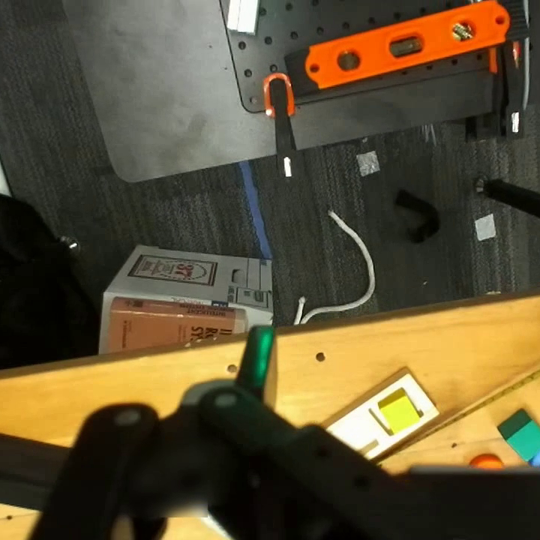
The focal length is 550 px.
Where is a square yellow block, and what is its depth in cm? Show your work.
Location: (399, 411)
Endpoints: (390, 394), (407, 427)
Size in the image = sqrt((407 - 390)^2 + (427 - 394)^2) = 37 px
Real size ≈ 3.6 cm
Depth = focal length * real size / size in the image = 550 * 3.6 / 37 = 53.5 cm
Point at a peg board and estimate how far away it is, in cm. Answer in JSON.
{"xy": [299, 23], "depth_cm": 53.3}
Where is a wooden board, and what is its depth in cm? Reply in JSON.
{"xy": [472, 342], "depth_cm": 50.2}
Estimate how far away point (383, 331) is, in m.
0.492
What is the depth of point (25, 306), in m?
1.112
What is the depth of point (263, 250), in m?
1.385
